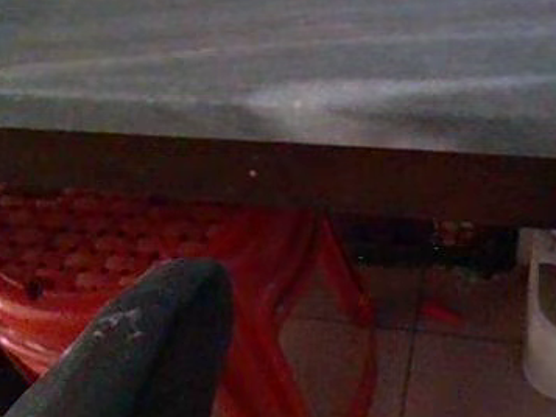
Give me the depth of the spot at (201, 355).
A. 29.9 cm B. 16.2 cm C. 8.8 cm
C
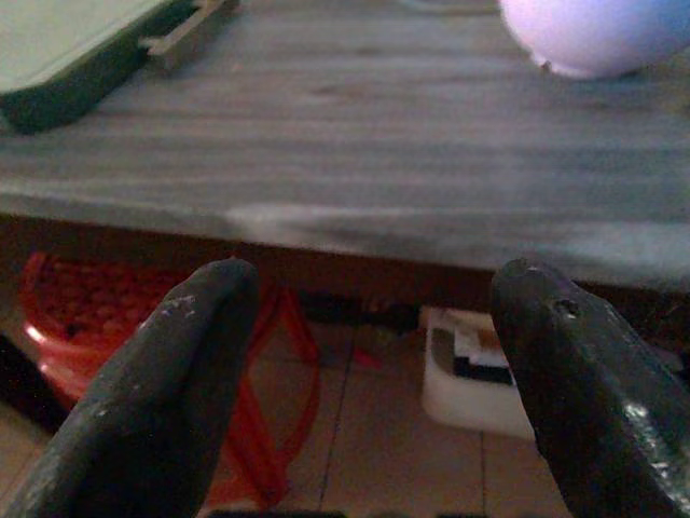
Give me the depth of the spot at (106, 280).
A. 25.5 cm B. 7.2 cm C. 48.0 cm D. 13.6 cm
C
